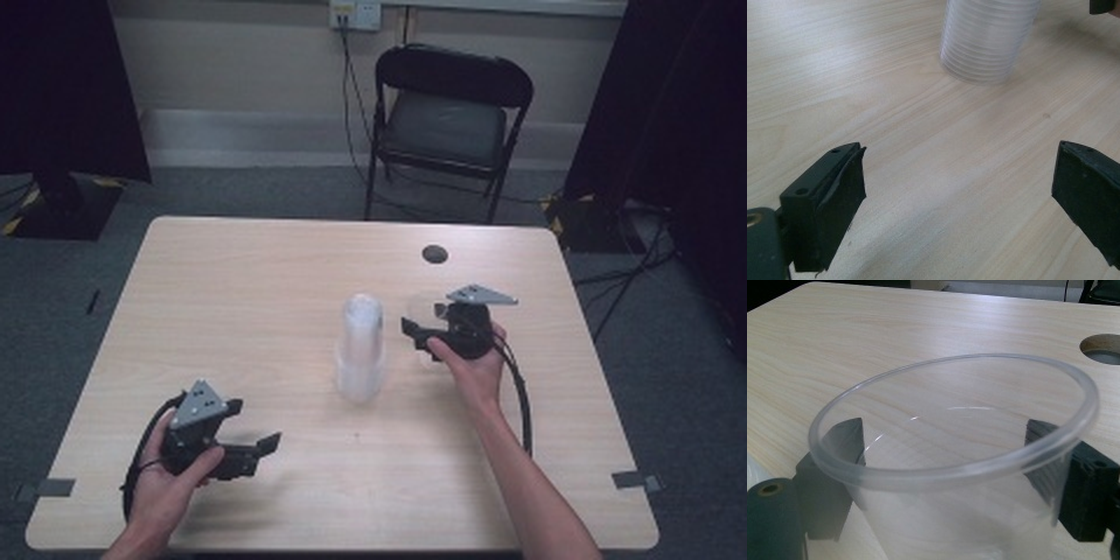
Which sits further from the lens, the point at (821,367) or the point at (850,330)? The point at (850,330).
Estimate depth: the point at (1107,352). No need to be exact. Roughly 25 cm.
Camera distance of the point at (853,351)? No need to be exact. Roughly 29 cm.
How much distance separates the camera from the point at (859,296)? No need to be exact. Roughly 42 cm.
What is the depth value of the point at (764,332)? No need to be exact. Roughly 37 cm.
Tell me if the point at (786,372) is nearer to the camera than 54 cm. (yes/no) Yes.
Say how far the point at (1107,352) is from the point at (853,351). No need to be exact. Roughly 27 cm.
